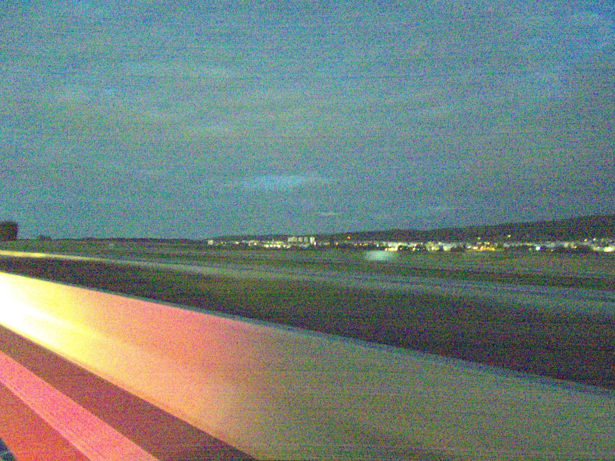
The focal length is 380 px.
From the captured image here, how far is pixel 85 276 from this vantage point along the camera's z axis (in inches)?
289

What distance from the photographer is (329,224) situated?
28.9 m

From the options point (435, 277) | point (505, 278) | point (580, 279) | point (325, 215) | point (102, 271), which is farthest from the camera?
point (325, 215)

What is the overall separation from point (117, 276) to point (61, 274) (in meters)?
1.18

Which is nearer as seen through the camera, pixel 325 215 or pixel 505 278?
pixel 505 278

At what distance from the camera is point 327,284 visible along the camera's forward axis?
14839 mm

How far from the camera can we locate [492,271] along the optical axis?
1976 cm

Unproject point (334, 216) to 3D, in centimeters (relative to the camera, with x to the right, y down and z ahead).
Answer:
(195, -103, 2881)

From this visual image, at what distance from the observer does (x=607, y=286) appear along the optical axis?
55.7 ft

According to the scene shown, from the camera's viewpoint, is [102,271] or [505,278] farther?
[505,278]

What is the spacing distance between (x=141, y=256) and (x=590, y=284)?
37569 mm

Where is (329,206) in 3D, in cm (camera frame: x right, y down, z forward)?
(162, -180, 2900)

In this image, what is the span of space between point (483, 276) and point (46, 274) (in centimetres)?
1884

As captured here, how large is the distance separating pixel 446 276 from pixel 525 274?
353 cm

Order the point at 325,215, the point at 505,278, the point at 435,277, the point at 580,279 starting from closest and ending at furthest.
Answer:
1. the point at 580,279
2. the point at 505,278
3. the point at 435,277
4. the point at 325,215

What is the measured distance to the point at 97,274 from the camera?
27.3ft

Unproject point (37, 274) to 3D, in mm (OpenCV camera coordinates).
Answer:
(-5678, 894, 7635)

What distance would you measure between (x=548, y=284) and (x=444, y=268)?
15.2 feet

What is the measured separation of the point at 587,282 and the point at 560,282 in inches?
37.1

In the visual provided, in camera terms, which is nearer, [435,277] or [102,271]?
[102,271]

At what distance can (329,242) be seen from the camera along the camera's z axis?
2890cm

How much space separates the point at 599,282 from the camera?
1727 centimetres

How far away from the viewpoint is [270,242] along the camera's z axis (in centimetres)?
441
